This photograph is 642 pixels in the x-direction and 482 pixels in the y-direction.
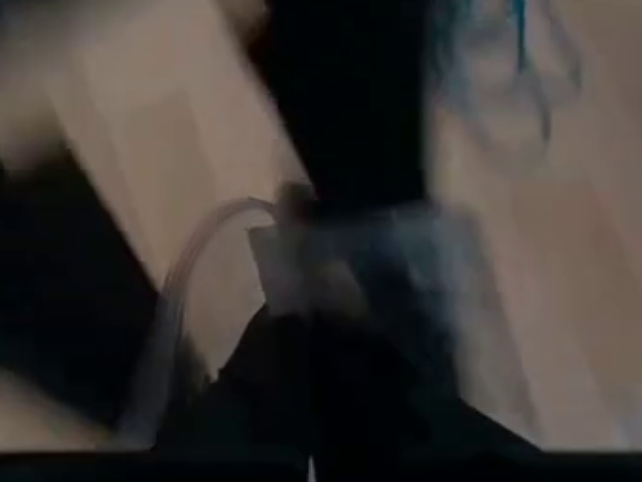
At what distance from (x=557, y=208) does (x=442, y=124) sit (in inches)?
2.71

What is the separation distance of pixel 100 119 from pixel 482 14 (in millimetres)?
209

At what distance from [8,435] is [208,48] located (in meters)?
0.208

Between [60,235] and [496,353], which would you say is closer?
[60,235]

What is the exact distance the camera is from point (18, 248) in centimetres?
8.4

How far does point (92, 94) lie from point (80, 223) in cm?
22.7

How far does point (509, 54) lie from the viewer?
0.332m

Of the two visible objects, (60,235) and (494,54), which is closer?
(60,235)

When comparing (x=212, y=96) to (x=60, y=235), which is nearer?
(x=60, y=235)

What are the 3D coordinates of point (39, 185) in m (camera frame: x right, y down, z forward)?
(-0.044, -0.009, 0.092)

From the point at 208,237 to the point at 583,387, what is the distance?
0.607 ft

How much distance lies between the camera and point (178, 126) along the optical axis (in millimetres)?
299

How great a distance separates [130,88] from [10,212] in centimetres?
23.4

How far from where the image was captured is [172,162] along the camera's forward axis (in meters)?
0.295

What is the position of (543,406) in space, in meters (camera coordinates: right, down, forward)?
(0.099, 0.074, 0.293)

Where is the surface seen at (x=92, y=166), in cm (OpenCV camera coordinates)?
(-11.2, -3.6, 29.0)

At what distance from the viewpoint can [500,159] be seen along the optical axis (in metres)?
0.317

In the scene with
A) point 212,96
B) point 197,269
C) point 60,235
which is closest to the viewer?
point 60,235

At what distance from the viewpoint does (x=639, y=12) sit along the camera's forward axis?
0.347 meters

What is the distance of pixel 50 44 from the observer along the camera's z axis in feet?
0.988

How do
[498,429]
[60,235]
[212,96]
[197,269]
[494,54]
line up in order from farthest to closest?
1. [494,54]
2. [212,96]
3. [197,269]
4. [60,235]
5. [498,429]

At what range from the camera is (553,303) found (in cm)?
30.4

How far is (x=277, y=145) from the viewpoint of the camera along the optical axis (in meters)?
0.304
